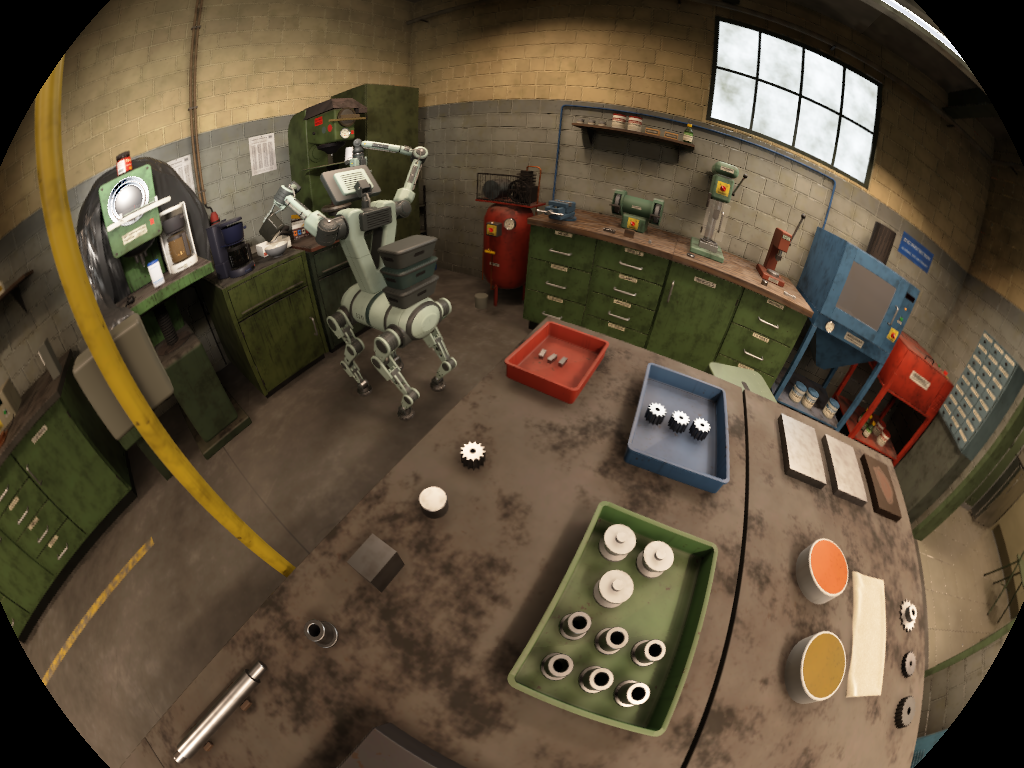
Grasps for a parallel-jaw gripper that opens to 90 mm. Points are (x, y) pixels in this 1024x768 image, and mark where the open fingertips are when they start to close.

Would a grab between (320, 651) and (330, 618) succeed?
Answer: Yes

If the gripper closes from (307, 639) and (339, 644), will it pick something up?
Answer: Yes

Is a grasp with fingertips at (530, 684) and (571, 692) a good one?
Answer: No

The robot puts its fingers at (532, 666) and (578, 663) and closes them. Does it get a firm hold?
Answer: Yes

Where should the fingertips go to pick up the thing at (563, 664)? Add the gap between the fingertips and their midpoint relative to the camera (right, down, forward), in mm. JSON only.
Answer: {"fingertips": [[551, 648], [559, 685]], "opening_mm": 47, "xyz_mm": [49, 315, 278]}

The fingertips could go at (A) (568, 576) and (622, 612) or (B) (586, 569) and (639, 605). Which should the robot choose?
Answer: B

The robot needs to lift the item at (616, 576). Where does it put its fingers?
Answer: [[594, 574], [626, 609]]

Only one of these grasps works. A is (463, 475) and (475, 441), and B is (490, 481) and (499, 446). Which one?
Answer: A

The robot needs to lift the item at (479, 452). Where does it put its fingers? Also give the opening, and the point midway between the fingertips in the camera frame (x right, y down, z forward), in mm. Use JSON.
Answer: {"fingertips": [[455, 460], [491, 459]], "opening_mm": 55, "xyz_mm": [-60, 118, 509]}

